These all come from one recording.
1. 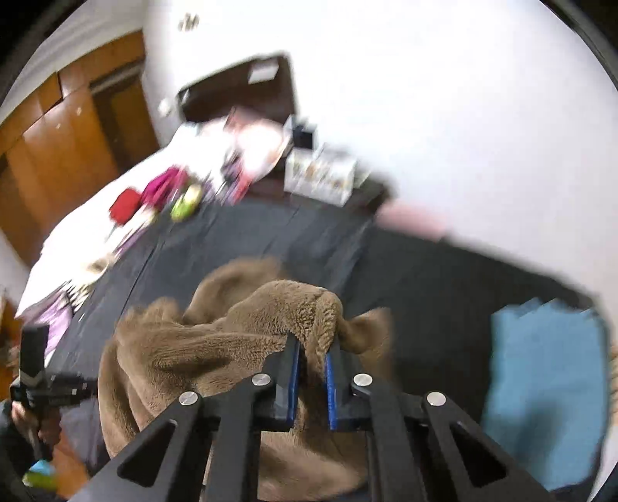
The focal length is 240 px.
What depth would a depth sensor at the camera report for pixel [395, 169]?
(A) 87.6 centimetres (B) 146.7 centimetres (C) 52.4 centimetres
(A)
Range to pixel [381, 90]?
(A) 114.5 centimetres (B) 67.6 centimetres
(B)
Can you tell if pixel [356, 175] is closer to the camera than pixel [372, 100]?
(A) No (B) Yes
(A)
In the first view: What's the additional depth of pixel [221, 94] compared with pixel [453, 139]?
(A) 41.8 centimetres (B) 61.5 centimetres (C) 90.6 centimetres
(B)
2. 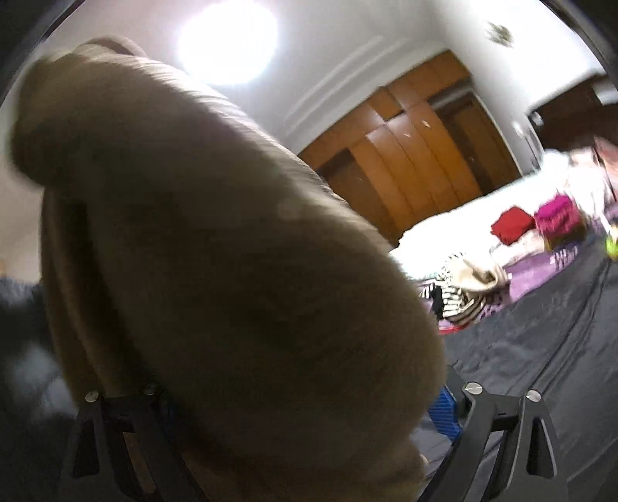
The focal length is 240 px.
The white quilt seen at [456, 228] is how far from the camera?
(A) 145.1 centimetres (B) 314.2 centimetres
(A)
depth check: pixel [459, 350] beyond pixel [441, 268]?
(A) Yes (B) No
(B)
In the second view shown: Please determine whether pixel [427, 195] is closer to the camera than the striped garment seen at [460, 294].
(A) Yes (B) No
(B)
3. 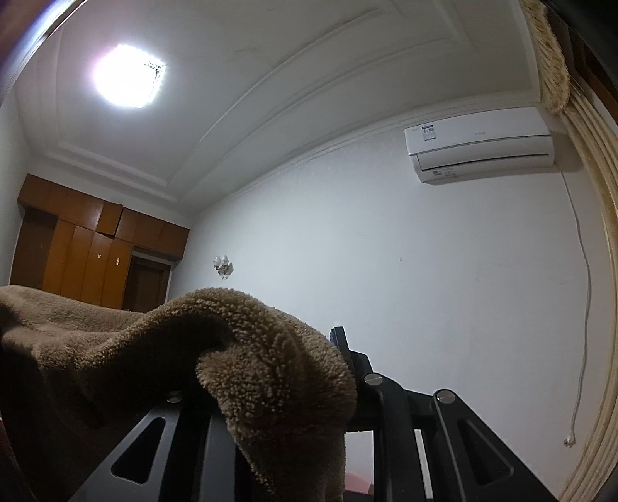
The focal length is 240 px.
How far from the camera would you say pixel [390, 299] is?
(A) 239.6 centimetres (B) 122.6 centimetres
(B)
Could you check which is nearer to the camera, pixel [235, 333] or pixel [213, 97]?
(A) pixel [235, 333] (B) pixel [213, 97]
(A)
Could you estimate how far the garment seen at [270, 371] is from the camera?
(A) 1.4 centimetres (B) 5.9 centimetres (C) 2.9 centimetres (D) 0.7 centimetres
(B)
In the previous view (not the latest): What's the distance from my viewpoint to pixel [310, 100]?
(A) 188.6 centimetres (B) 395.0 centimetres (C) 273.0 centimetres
(C)
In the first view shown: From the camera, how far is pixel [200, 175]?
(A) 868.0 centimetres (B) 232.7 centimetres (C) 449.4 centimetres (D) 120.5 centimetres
(D)
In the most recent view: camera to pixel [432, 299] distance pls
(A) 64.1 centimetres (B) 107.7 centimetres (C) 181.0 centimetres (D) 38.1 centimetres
(B)
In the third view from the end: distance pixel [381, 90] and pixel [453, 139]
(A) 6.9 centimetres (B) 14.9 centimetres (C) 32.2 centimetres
(C)
